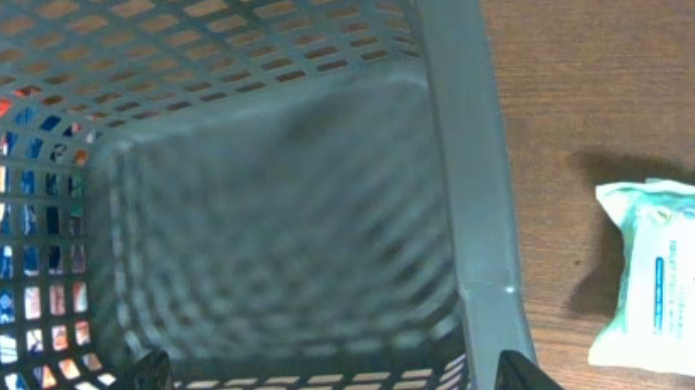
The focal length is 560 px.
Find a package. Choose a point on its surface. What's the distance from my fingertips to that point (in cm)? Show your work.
Where the fingertips would meet: at (336, 381), depth ≈ 9.5 cm
Package: at (661, 334), depth ≈ 34.2 cm
Forward = object depth - fingertip depth = 34.2 - 9.5 = 24.7 cm
Right of the fingertips ≈ 20.2 cm
Down from the fingertips ≈ 6.3 cm
Total distance = √(forward² + right² + down²) = √(24.7² + 20.2² + 6.3²) = 32.5 cm
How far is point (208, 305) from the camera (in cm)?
47.8
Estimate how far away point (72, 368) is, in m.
0.47
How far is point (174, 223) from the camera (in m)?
0.50
